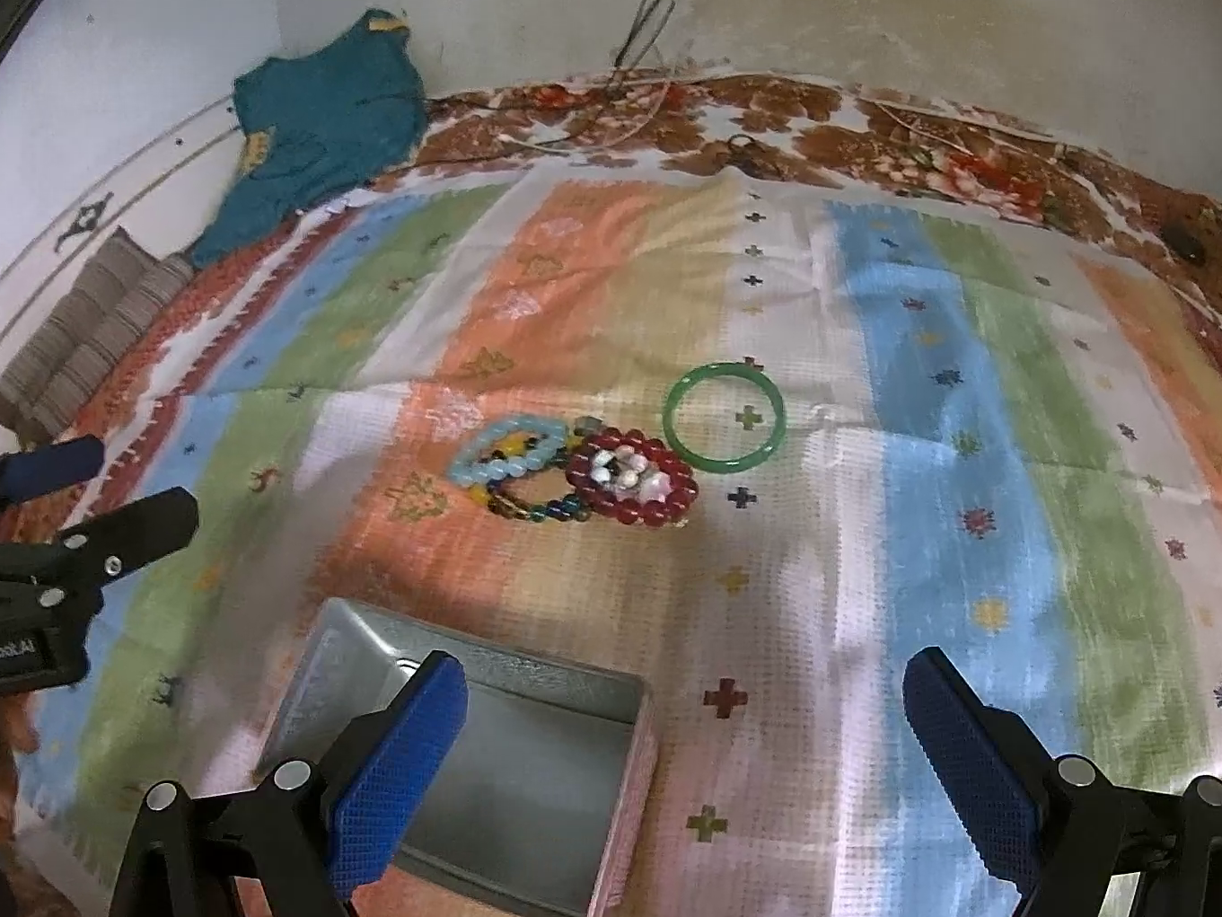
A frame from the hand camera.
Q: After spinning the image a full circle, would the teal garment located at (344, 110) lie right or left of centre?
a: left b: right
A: a: left
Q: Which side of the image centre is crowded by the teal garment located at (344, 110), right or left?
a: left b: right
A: a: left
